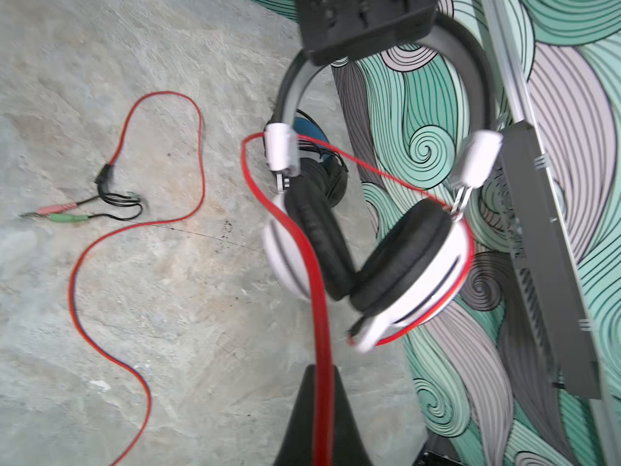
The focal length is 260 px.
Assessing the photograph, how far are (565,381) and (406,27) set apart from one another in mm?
522

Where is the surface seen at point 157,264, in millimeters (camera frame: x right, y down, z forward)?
(-218, 42, 386)

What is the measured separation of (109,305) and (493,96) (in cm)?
44.9

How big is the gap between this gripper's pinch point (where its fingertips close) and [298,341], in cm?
44.4

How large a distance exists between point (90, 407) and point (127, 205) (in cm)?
23.1

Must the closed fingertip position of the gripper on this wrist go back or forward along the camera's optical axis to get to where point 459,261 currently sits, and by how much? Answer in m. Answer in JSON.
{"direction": "forward", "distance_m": 0.081}

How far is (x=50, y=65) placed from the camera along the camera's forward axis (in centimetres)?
34.9

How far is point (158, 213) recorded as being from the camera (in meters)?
0.40

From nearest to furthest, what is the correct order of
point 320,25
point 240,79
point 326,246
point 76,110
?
point 320,25 < point 326,246 < point 76,110 < point 240,79

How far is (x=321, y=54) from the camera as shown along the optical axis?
0.13m

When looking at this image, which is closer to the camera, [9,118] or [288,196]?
[288,196]

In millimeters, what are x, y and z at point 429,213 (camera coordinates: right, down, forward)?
(85, -13, 183)

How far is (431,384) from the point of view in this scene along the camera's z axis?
71.2 cm

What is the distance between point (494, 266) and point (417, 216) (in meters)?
0.51

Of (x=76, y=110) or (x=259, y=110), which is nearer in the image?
(x=76, y=110)

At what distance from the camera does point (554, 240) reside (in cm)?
36.7

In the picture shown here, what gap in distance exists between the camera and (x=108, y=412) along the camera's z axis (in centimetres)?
32.5

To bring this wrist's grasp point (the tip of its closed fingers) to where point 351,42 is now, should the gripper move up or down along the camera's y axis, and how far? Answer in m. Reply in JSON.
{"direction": "up", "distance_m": 0.137}

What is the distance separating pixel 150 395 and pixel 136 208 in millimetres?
236

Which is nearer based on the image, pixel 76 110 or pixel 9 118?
pixel 9 118

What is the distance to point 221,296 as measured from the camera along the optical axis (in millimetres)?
435

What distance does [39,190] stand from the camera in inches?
12.68

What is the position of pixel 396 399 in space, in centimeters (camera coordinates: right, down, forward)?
(22.3, 39.9, 67.1)

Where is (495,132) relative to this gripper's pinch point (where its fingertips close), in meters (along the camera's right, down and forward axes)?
(0.123, -0.113, 0.078)

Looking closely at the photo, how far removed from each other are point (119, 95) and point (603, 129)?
77.0 centimetres

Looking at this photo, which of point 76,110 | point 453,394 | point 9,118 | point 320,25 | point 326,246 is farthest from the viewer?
point 453,394

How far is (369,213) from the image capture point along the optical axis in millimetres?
756
